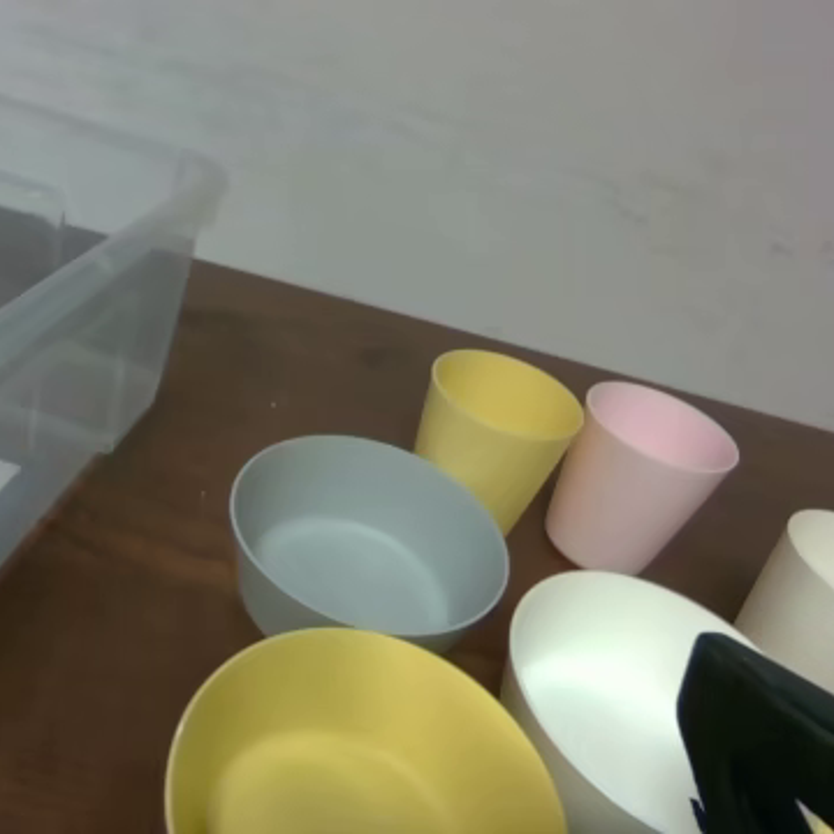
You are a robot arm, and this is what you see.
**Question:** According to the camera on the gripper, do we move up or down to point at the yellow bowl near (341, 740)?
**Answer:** Down

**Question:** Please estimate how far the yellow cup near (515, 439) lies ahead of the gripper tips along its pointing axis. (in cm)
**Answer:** About 22.8 centimeters

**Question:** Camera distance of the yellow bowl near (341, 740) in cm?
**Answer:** About 27.0 centimeters

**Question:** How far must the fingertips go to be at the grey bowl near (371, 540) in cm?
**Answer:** About 27.6 centimeters

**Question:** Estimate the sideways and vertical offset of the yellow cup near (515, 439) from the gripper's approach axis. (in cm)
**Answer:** 8.9 centimeters to the right / 7.8 centimeters down

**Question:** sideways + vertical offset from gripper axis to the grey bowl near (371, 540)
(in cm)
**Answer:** 2.8 centimeters to the right / 13.8 centimeters down

